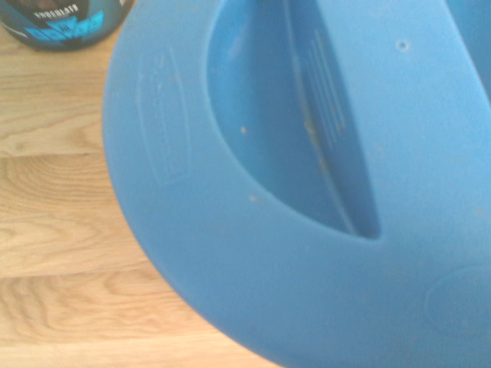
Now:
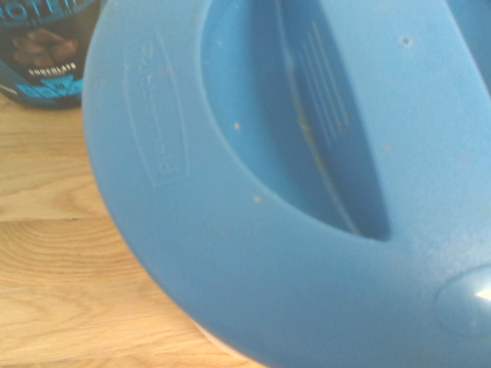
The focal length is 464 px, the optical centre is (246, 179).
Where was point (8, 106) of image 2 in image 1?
[20, 49]
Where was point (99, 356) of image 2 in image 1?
[111, 271]
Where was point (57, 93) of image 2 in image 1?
[64, 36]
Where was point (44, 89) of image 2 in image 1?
[51, 31]
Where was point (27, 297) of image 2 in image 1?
[47, 221]
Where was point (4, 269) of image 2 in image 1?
[26, 197]
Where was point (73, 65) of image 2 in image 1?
[75, 7]
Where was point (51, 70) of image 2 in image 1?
[54, 12]
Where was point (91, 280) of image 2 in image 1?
[102, 206]
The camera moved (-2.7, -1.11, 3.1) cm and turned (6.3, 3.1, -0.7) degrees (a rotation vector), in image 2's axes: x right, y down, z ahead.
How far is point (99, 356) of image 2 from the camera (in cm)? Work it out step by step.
In image 1: (111, 271)
Lens distortion: small
Without the rotation = (111, 271) rotated by (-6.3, -3.1, 0.7) degrees = (77, 326)
Disparity in y = 326 - 356 = -30 px
Pixels from centre = 326 - 179 = 147 px
Depth = (focal length · move down - pixels from centre · move ahead) / disparity = (464 · (-1.11) - 147 · 3.1) / (-30) = (-515.04 - 455.7) / (-30) = -970.74 / (-30) = 32.4 cm
